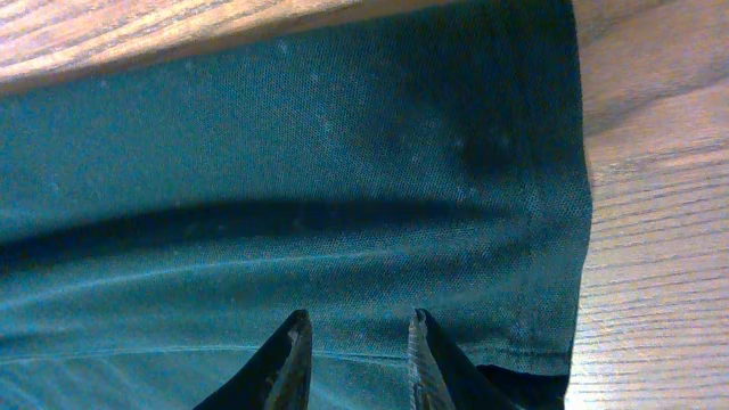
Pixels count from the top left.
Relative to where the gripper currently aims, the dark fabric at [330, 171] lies 0.011 m left and 0.025 m up.
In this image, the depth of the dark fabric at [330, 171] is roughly 0.137 m.
